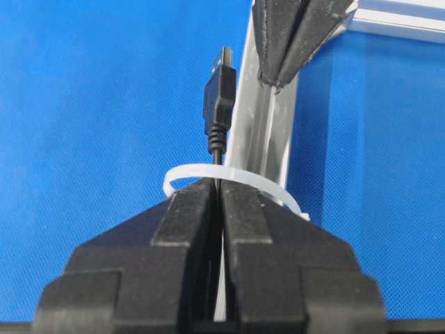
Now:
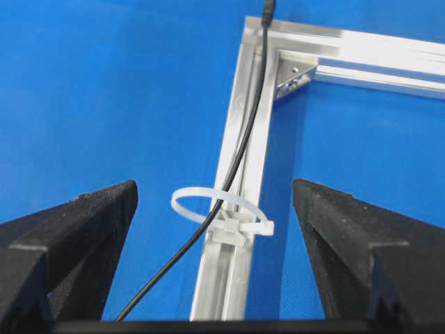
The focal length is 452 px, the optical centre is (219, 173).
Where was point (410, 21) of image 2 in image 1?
out of view
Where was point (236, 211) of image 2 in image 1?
hidden
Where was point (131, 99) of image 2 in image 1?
[117, 55]
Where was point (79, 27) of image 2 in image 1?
out of view
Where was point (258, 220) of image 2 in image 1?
hidden
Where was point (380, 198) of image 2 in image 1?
[442, 179]
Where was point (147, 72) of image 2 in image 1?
[138, 22]
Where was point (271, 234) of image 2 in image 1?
hidden
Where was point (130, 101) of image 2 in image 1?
[116, 57]
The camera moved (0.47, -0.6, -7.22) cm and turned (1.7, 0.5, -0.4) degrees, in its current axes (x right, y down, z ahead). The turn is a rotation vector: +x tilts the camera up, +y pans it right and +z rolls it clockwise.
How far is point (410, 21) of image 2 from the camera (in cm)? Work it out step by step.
Same point in image 1: out of view, so can't triangulate
Depth ≈ 38.5 cm
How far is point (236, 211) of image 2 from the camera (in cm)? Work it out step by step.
Same point in image 1: hidden, so can't triangulate
Depth ≈ 27.8 cm
